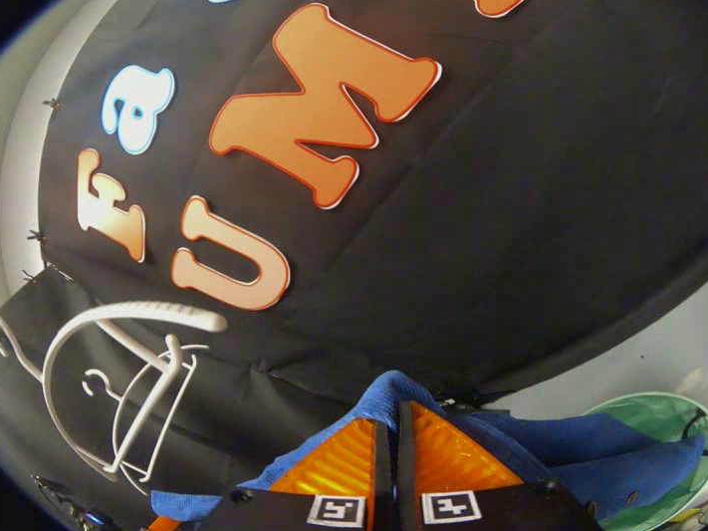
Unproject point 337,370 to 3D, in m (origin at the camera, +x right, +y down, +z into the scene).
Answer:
(-0.058, 0.372, 0.963)

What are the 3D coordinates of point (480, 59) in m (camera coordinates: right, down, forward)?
(0.209, -0.414, 0.422)

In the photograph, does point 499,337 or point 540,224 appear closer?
point 540,224

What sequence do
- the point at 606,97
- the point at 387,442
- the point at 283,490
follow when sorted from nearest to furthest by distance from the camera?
the point at 283,490, the point at 387,442, the point at 606,97

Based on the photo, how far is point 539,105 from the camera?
1.483 ft

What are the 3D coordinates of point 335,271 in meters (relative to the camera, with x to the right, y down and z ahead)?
(-0.041, 0.015, 0.693)

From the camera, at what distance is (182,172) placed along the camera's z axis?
579 millimetres

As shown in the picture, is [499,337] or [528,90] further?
[499,337]

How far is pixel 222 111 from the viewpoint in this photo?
0.500m

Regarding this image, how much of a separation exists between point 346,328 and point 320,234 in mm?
328

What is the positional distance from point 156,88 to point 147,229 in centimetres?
38.0

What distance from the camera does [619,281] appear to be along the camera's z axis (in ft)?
2.126

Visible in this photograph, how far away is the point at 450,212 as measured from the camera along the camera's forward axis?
600 millimetres

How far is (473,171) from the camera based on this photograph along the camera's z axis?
1.793 feet

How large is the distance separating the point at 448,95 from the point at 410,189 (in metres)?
0.214

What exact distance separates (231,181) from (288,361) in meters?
0.628

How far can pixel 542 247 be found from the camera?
2.046 feet

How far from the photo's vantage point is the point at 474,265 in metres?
0.663

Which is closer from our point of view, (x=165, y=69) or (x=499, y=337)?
(x=165, y=69)

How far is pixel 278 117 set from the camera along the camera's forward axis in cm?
49.8

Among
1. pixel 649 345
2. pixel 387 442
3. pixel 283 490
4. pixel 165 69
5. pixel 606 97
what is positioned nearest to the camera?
pixel 283 490

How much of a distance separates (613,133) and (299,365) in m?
1.083

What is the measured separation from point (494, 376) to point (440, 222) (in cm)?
75.8
